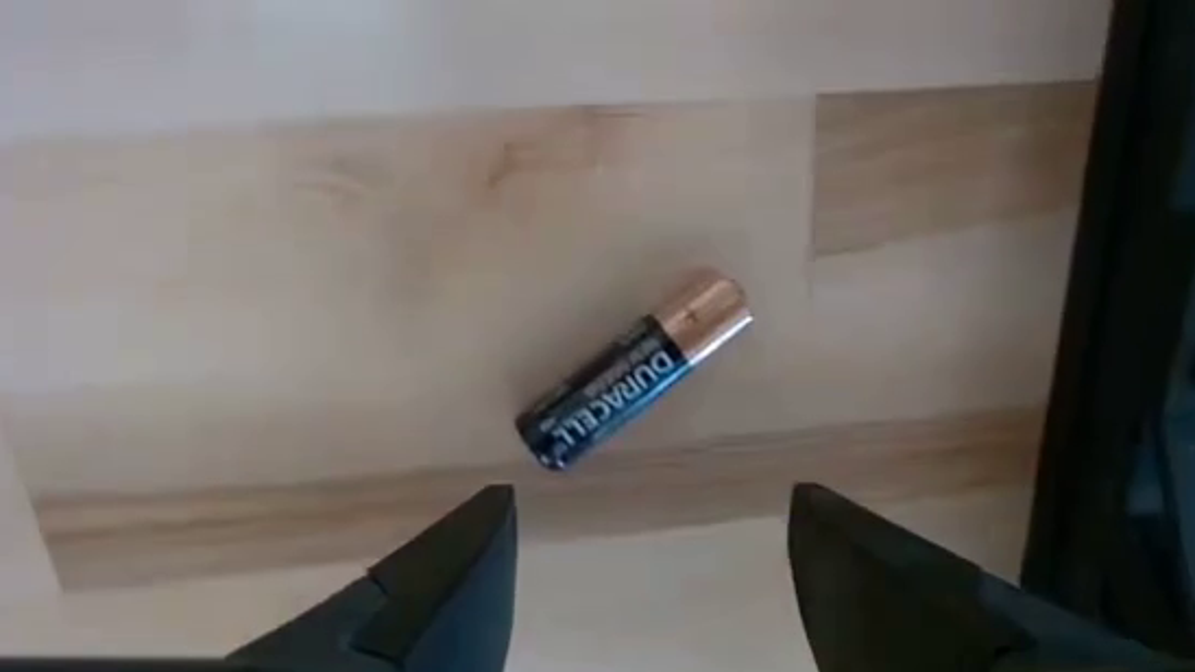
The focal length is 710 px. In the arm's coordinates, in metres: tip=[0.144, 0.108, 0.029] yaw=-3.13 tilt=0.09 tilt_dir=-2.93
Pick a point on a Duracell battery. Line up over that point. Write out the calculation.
Duracell battery: at (674, 337)
Going straight down, the gripper lands at: (615, 437)
Gap right in the image ~ 0.011 m
Gap up in the image ~ 0.019 m
Image right, in the arm's axes = (cos(yaw), sin(yaw)) = (cos(-3.13), sin(-3.13)) = (-1.000, -0.012)
Image up, in the arm's axes = (-sin(yaw), cos(yaw)) = (0.012, -1.000)
Move = gap right * image right + gap up * image up = 0.011 * (-1.000, -0.012) + 0.019 * (0.012, -1.000) = (-0.011, -0.019) m
Target = tip + move = (0.144, 0.108) + (-0.011, -0.019) = (0.133, 0.089) m
Length of the move = sqrt((-0.011)**2 + (-0.019)**2) = 0.022 m
Lined up before the move (within 0.02 m)? 0.022 >= 0.02, so no
